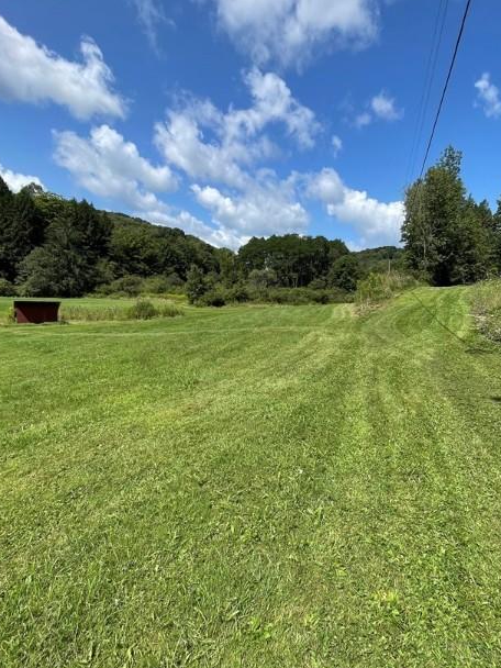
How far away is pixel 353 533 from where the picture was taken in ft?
7.81

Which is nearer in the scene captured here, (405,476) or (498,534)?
(498,534)

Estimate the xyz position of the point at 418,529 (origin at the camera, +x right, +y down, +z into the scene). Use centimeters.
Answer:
(113, 131, 241)

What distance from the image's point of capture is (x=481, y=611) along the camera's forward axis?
1.82 metres

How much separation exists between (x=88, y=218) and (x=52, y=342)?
6974 cm

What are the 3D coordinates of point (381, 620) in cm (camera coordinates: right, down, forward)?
(66, 143, 180)

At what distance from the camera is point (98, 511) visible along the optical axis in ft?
8.57

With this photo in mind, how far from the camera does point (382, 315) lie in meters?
13.6

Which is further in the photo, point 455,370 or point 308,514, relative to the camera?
point 455,370

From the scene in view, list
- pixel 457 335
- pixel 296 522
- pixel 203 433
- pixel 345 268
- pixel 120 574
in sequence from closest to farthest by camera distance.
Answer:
pixel 120 574, pixel 296 522, pixel 203 433, pixel 457 335, pixel 345 268

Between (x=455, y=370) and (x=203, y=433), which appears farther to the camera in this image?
(x=455, y=370)

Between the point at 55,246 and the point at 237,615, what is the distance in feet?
211

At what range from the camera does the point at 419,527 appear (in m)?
2.42

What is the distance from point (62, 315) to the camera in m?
19.0

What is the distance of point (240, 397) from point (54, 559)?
3019 mm

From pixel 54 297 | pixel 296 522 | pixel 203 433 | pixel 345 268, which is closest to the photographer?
pixel 296 522

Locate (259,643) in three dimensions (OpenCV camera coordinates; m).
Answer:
(0.05, 1.44, 1.70)

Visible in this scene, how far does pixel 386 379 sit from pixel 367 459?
263 centimetres

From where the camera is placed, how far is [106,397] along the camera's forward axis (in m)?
4.97

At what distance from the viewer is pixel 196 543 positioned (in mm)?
2315

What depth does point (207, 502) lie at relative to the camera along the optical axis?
8.89 feet

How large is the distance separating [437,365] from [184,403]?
4509 mm

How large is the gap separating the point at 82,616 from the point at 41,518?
0.94 m
